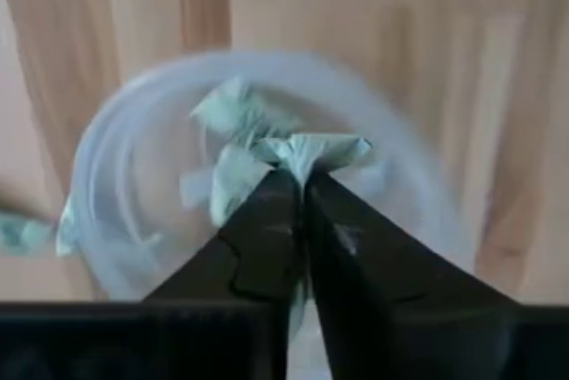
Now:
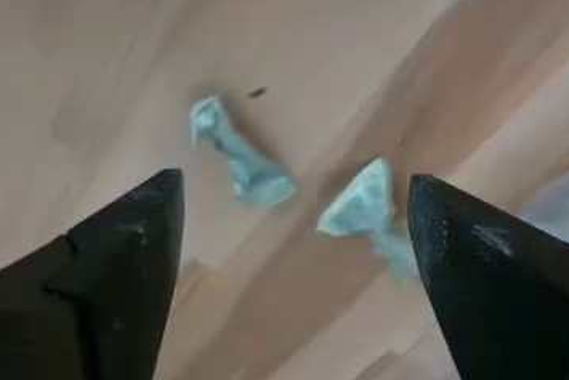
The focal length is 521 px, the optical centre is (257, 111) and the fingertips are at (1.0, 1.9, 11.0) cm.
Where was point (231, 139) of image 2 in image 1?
out of view
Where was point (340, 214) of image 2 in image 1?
[59, 235]
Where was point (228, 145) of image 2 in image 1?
out of view
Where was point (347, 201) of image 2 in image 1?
[63, 223]
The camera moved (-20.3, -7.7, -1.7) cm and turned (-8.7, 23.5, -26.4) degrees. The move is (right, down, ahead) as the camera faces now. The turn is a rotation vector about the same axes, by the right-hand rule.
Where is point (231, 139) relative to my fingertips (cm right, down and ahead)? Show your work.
Same point in image 1: out of view, so can't triangulate
Estimated depth: about 18.6 cm
Right of the camera = (x - centre x) * depth / focal length = (231 - 257) * 18.6 / 521 = -0.9 cm
Down from the camera = (y - centre y) * depth / focal length = (139 - 111) * 18.6 / 521 = 1.0 cm
From the fingertips = (right, down, depth) - fingertips = (-0.9, 1.0, 18.6) - (1.0, 1.9, 11.0) = (-1.9, -0.9, 7.6) cm
Between the fingers? no
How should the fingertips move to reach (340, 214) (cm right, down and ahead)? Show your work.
Same point in image 1: (59, 235)
Lens distortion: small
With the camera's turn undone = (59, 235) rotated by (8.7, -23.5, 26.4) degrees = (-269, -8)
Parallax in x = -269 - 340 = -609 px
Pixels from centre = -269 - 257 = -526 px
Depth = (focal length * move right - pixels from centre * move ahead) / parallax = (521 * (-20.3) - (-526) * (-1.7)) / (-609) = (-10576.3 - 894.2) / (-609) = -11470.5 / (-609) = 18.8 cm
Right of the camera = (x - centre x) * depth / focal length = (340 - 257) * 18.8 / 521 = 3.0 cm
Down from the camera = (y - centre y) * depth / focal length = (214 - 111) * 18.8 / 521 = 3.7 cm
From the fingertips = (right, down, depth) - fingertips = (3.0, 3.7, 18.8) - (1.0, 1.9, 11.0) = (2.0, 1.8, 7.8) cm
Between the fingers? no
